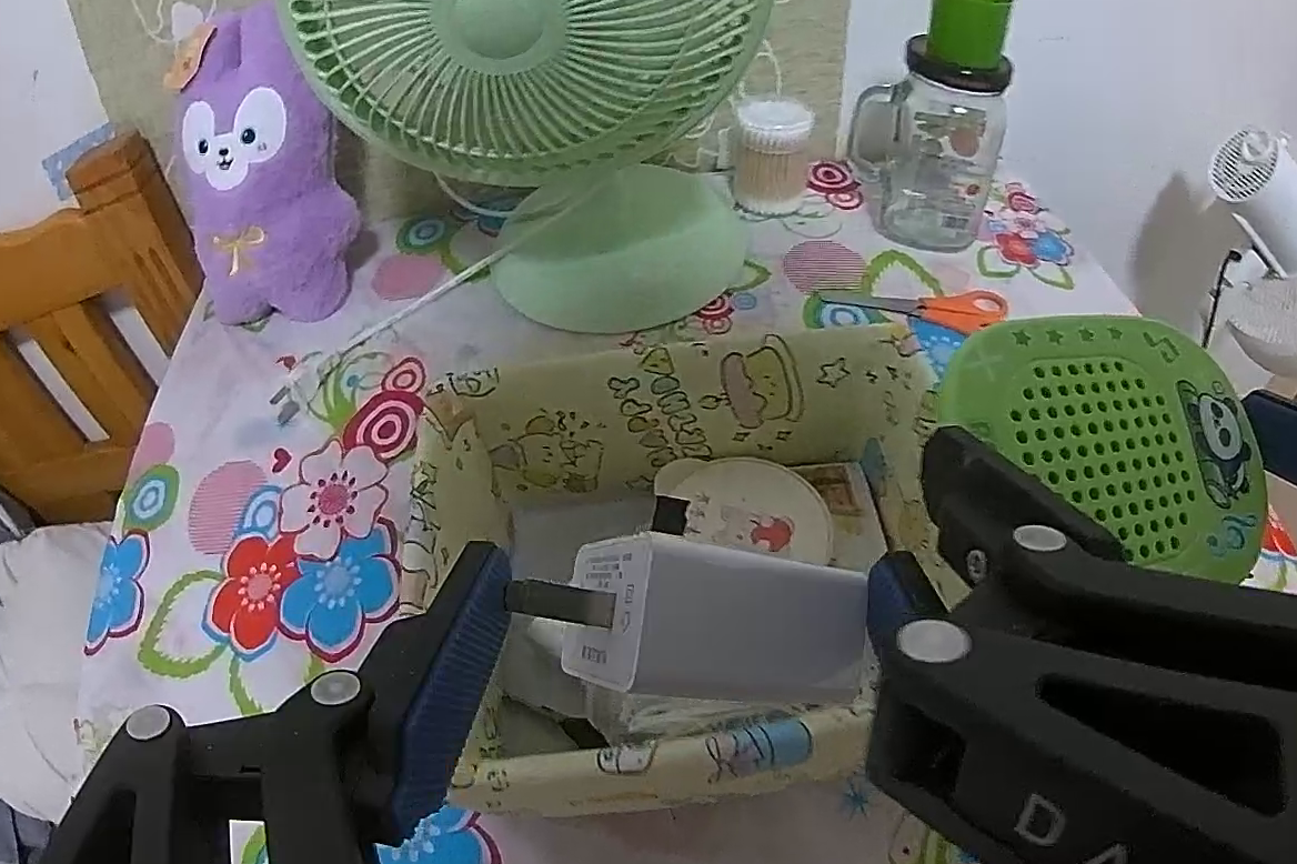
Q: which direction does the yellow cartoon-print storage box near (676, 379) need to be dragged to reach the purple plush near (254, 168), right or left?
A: left
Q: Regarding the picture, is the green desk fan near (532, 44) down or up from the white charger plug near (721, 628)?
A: up
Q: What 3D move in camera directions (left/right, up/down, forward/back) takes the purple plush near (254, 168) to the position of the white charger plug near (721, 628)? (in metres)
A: 0.283 to the right; 0.175 down; 0.261 back
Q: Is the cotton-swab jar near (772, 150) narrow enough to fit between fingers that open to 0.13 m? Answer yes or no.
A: yes
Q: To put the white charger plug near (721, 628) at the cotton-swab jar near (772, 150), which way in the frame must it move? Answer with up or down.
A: up
